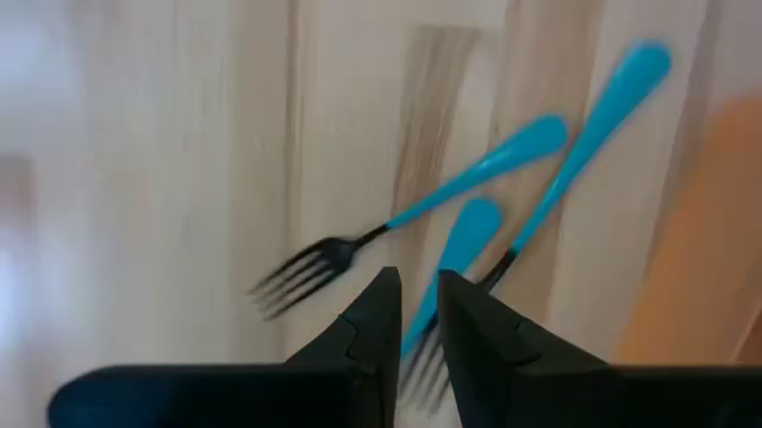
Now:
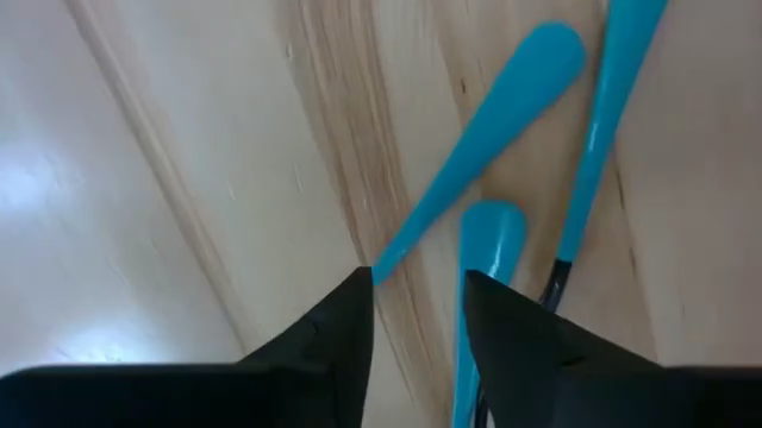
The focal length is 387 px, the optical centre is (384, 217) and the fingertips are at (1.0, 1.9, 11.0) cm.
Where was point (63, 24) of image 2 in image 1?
out of view
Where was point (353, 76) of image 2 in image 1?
[438, 99]
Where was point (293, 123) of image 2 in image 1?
[390, 108]
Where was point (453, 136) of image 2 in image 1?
[479, 154]
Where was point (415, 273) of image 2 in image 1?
[422, 226]
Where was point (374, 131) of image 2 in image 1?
[435, 136]
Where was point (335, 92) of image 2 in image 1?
[424, 101]
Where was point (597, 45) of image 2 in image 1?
[576, 131]
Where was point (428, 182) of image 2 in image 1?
[452, 176]
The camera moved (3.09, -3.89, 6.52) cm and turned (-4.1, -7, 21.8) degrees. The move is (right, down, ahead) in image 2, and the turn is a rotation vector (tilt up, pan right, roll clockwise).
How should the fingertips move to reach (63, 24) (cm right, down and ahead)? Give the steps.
Match in image 1: out of view, so can't triangulate
Depth by eye ≈ 11.7 cm
Right of the camera = (x - centre x) × depth / focal length = (63 - 384) × 11.7 / 387 = -9.7 cm
Down from the camera = (y - centre y) × depth / focal length = (24 - 217) × 11.7 / 387 = -5.8 cm
From the fingertips = (right, down, depth) - fingertips = (-9.7, -5.8, 11.7) - (1.0, 1.9, 11.0) = (-10.7, -7.7, 0.7) cm
If I closed now, would that point be between the fingertips? no
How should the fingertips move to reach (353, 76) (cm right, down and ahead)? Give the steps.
Match in image 1: (438, 99)
Lens distortion: small
Corrected for the turn = (438, 99) rotated by (4.1, 7, -21.8) degrees = (432, 45)
Disparity in x = 432 - 353 = 79 px
Pixels from centre = 432 - 384 = 48 px
Depth = (focal length × move right - pixels from centre × move ahead) / disparity = (387 × 3.09 - 48 × 6.52) / 79 = (1195.83 - 312.96) / 79 = 882.87 / 79 = 11.2 cm
Right of the camera = (x - centre x) × depth / focal length = (353 - 384) × 11.2 / 387 = -0.9 cm
Down from the camera = (y - centre y) × depth / focal length = (76 - 217) × 11.2 / 387 = -4.1 cm
From the fingertips = (right, down, depth) - fingertips = (-0.9, -4.1, 11.2) - (1.0, 1.9, 11.0) = (-1.9, -6.0, 0.2) cm
If I closed now, would that point be between the fingertips? no
